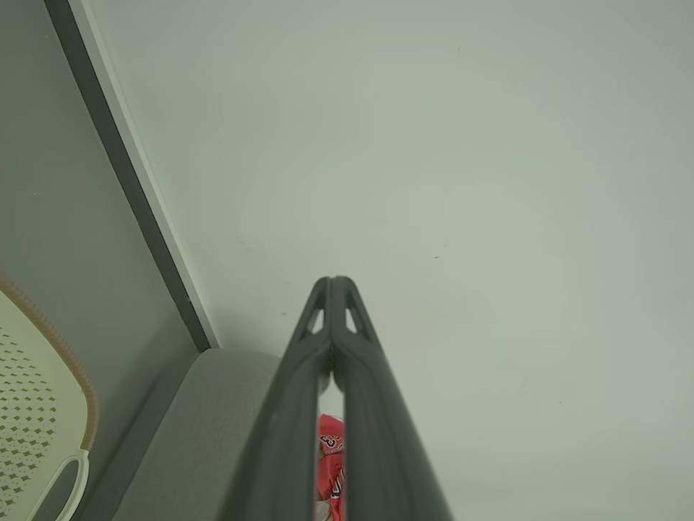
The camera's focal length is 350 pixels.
Q1. Quick one: depth of the grey seat at pixel (x=204, y=427)? (Unit: centimeters)
A1. approximately 58.5 centimeters

Q2. Please compare point (x=366, y=205) and point (x=635, y=501) and say which is nearer to the camera.
A2. point (x=366, y=205)

Q3. I want to know how far point (x=520, y=430) is from the camera. (Unit: centimeters)
A3. approximately 102.3 centimeters

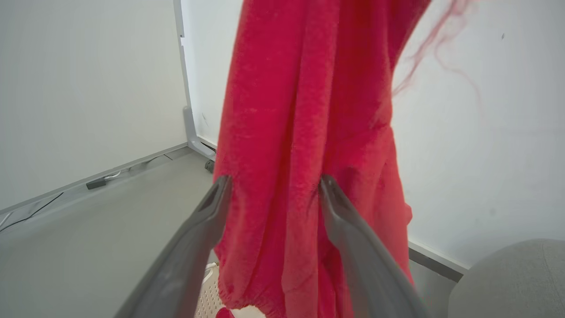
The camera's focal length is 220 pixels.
Q4. Quick one: depth of point (x=92, y=297)? (Unit: centimeters)
A4. approximately 49.8 centimeters

Q5. Please compare point (x=517, y=247) and point (x=435, y=221) and say which is nearer to the camera.
A5. point (x=517, y=247)

Q6. I want to know how far point (x=113, y=204) is from the camera. (Unit: centimeters)
A6. approximately 75.0 centimeters

